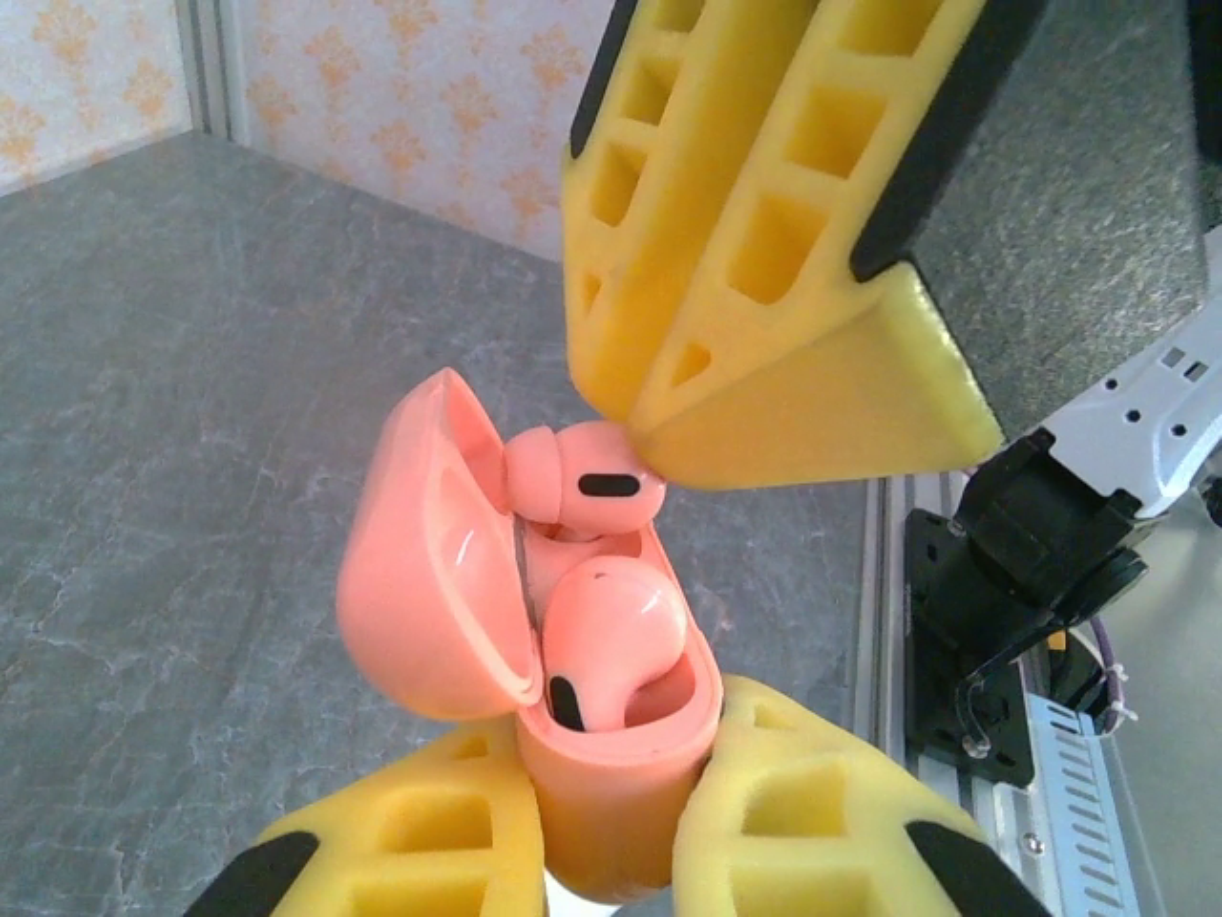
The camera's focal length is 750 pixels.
In the camera image, the wallpaper at pixel <90, 71> is present on which side of the coral-pink earbud at pixel <617, 612>: left or right?
left
If a robot wrongly reported which side of the wallpaper at pixel <90, 71> the coral-pink earbud at pixel <617, 612> is on, what did it report, left or right?
left
To drag a selection box from the center of the coral-pink earbud at pixel <617, 612> to the center of the wallpaper at pixel <90, 71> in top-origin pixel coordinates, would the y displacement be negative or positive?
negative
If depth keying removed only the more distant of the wallpaper at pixel <90, 71> and the coral-pink earbud at pixel <617, 612>, would the coral-pink earbud at pixel <617, 612> stay in the picture?
yes
